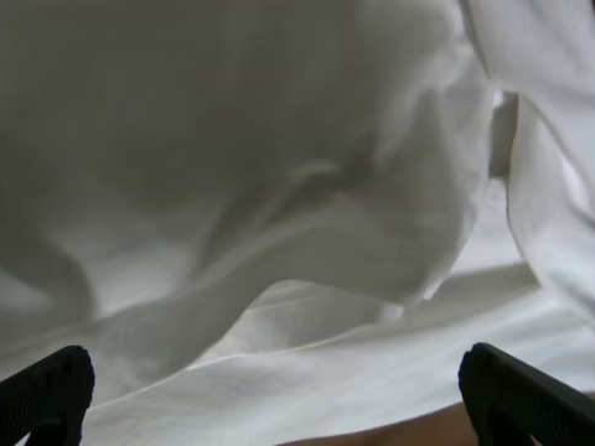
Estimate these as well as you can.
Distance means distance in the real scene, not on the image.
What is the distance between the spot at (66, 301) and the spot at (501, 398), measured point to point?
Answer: ~0.112 m
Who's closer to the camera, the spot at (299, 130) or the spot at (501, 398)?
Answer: the spot at (501, 398)
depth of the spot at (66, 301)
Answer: ~0.112 m
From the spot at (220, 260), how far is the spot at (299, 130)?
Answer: ~0.048 m
